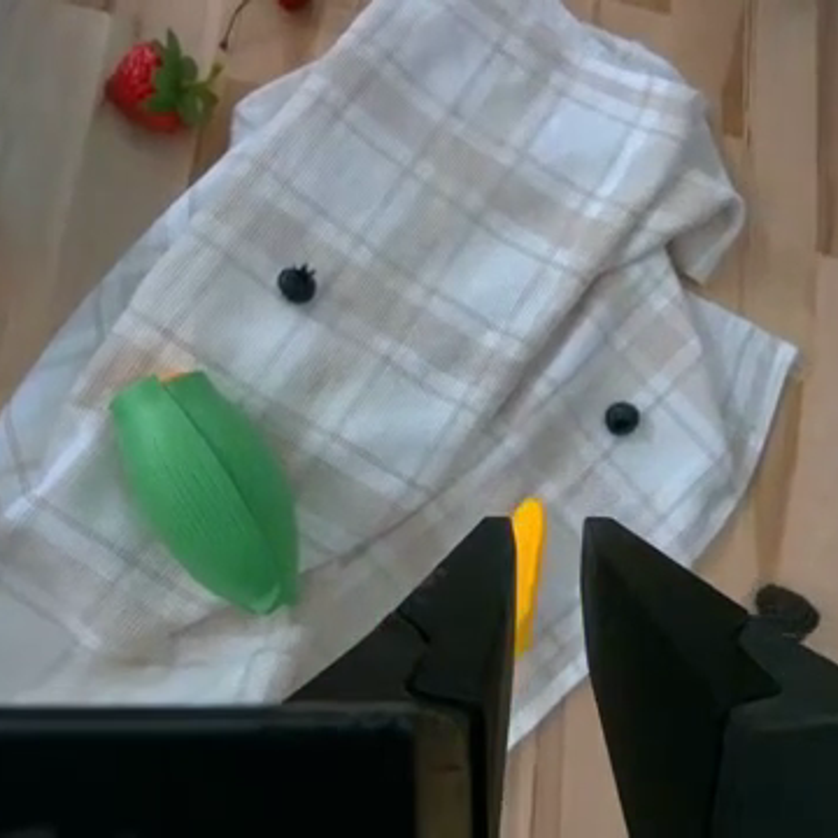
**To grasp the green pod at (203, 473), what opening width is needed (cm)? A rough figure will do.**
5 cm.

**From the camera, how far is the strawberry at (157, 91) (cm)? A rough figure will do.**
31 cm.

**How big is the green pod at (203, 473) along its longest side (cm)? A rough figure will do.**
9 cm.

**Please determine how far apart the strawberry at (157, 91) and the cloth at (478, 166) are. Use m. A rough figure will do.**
0.14 m.

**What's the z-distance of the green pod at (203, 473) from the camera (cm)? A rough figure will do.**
25 cm.

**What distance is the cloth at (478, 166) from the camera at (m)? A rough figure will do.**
0.34 m.

